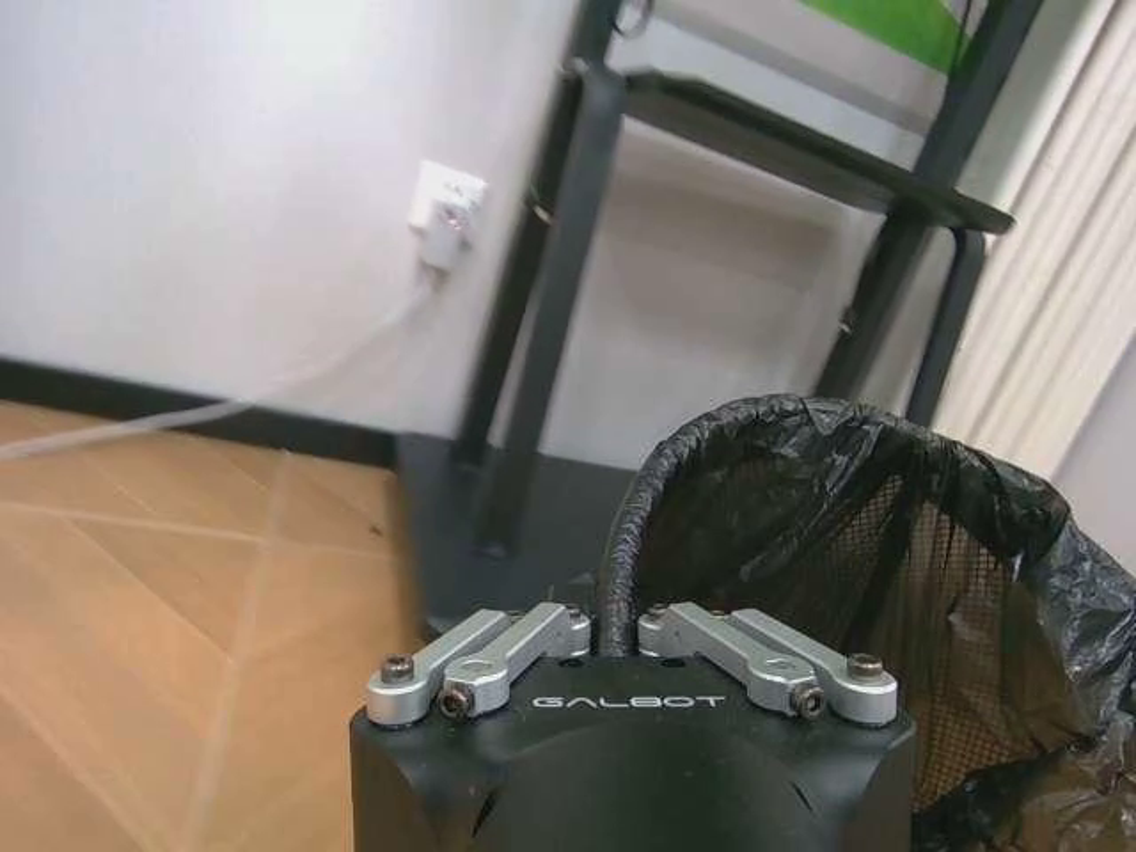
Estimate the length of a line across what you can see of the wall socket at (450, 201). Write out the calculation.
True span ≈ 8.3 cm
Opposite edges: (415, 193), (479, 209)
Span in pixels = √((479 − 415)² + (209 − 193)²) = 66 px
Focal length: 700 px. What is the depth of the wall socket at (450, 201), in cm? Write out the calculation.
Distance from the camera = focal length × true span / span in pixels = 700 × 8.3 / 66 = 88.0 cm
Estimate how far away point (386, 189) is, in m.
0.890
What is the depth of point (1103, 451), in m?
1.144
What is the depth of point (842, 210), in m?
1.057
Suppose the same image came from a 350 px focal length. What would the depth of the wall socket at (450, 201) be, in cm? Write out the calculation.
Distance from the camera = focal length × true span / span in pixels = 350 × 8.3 / 66 = 44.0 cm
